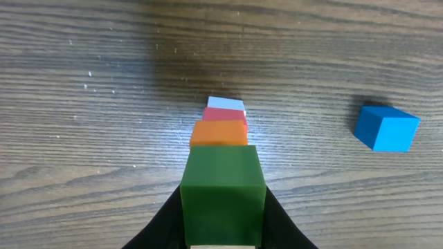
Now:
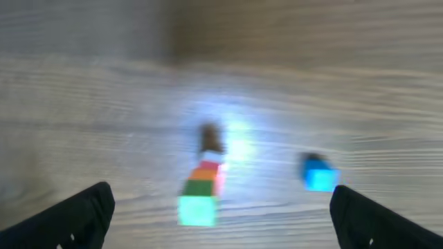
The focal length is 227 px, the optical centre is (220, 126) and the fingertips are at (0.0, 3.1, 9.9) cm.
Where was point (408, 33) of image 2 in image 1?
out of view
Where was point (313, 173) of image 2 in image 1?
[384, 123]
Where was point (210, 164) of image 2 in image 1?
[223, 111]
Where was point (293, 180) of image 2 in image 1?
[341, 138]
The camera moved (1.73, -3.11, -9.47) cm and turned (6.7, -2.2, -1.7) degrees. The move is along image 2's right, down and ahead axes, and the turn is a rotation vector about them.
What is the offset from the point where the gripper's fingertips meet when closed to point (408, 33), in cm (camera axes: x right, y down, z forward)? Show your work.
Match in image 1: out of view, so can't triangulate
Estimated depth ≈ 22.9 cm
Right of the camera ≈ 19.2 cm
Down from the camera ≈ -9.5 cm
From the fingertips = (right, down, depth) − fingertips = (19.2, -9.5, 22.9) − (0.0, 3.1, 9.9) = (19.2, -12.6, 13.0) cm
Is that point where the fingertips would close? no
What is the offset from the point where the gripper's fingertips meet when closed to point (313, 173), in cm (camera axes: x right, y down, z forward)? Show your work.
Match in image 1: (384, 123)
Lens distortion: small
Without the rotation = (384, 123) rotated by (-6.7, 2.2, 1.7) degrees = (398, 155)
Disparity in x = 398 − 313 = 85 px
Pixels from centre = 398 − 220 = 178 px
Depth = (focal length × move right − pixels from centre × move ahead) / disparity = (227 × 1.73 − 178 × (-9.47)) / 85 = (392.71 − (-1685.66)) / 85 = 2078.37 / 85 = 24.5 cm
Right of the camera = (x − centre x) × depth / focal length = (313 − 220) × 24.5 / 227 = 10.0 cm
Down from the camera = (y − centre y) × depth / focal length = (173 − 126) × 24.5 / 227 = 5.1 cm
From the fingertips = (right, down, depth) − fingertips = (10.0, 5.1, 24.5) − (0.0, 3.1, 9.9) = (10.0, 2.0, 14.6) cm
Is that point where the fingertips would close? no
